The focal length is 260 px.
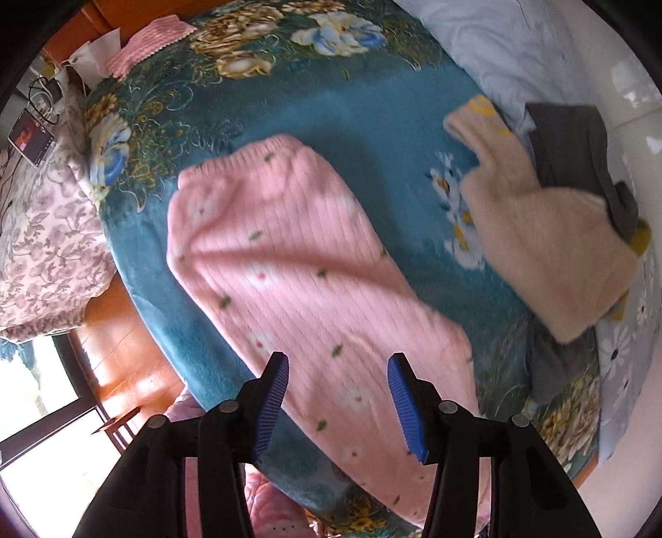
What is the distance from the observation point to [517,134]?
0.33m

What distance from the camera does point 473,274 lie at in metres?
0.37

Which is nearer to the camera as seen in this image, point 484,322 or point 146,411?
point 484,322

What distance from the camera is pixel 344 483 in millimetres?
320

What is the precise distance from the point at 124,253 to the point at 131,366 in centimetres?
81.8

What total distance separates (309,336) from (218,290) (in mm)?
127

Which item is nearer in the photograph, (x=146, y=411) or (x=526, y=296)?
(x=526, y=296)

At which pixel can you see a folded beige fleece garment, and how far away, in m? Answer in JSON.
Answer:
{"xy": [546, 248], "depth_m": 0.284}

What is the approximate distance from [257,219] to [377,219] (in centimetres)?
16.8

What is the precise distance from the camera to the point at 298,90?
1.095 ft

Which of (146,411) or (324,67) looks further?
(146,411)

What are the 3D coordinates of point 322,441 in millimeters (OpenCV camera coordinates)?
(-16, 206, 297)

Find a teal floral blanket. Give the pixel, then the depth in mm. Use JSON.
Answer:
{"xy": [339, 112], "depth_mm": 345}

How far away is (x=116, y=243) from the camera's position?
1.007 ft

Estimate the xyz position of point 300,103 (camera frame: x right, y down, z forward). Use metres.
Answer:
(-0.055, -0.296, 0.334)

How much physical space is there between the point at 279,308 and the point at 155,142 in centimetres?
37.0

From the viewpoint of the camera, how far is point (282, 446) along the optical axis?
1.036 feet

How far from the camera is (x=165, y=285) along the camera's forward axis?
1.015ft

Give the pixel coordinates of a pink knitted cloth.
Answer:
(149,42)

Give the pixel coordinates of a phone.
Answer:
(31, 137)

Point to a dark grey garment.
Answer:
(575, 145)

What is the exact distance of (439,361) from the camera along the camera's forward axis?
0.30 metres

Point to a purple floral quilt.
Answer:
(46, 248)
